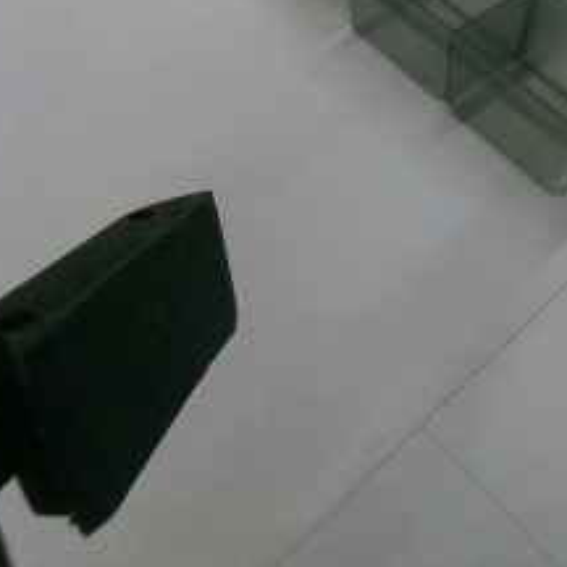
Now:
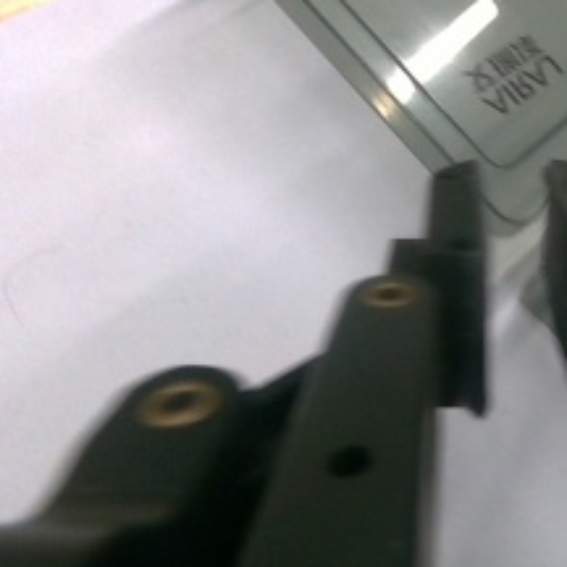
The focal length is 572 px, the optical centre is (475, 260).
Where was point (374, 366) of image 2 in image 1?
on the gripper
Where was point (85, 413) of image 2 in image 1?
[106, 67]
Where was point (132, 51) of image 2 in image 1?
out of view
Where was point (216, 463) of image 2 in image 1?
on the gripper
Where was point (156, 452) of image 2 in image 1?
on the gripper
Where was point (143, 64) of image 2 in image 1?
out of view
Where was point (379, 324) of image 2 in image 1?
on the gripper
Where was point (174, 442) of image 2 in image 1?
on the gripper
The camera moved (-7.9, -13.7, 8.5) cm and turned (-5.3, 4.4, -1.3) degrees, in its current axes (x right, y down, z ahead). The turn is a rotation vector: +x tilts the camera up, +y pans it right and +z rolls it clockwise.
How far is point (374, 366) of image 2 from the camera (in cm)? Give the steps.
Match in image 1: it moves with the camera, so can't triangulate
Depth ≈ 6.8 cm
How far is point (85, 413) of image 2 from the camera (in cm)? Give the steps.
Match in image 1: (106, 67)
Lens distortion: small
Without the rotation = (106, 67) rotated by (5.3, -4.4, 1.3) degrees = (30, -17)
Shift in y = -17 − 413 = -430 px
Pixels from centre = -17 − 260 = -277 px
Depth = (focal length × move down − pixels from centre × move ahead) ÷ shift = (572 × (-13.7) − (-277) × 8.5) ÷ (-430) = (-7836.4 − (-2354.5)) ÷ (-430) = -5481.9 ÷ (-430) = 12.7 cm
